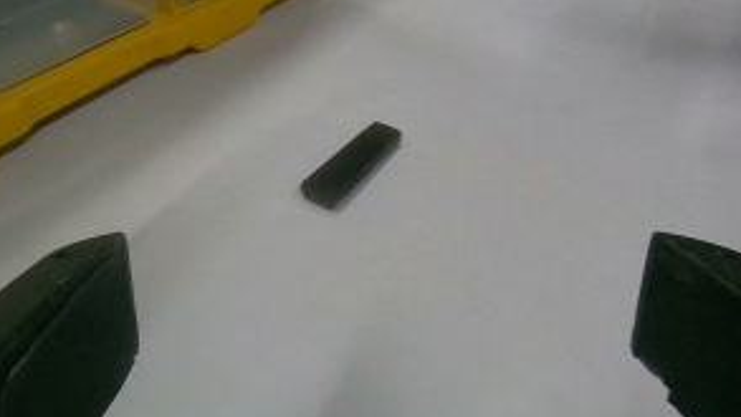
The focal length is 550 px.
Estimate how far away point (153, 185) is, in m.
0.25
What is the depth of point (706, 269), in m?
0.08
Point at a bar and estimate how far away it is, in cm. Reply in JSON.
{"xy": [352, 165], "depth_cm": 25.1}
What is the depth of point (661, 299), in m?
0.09
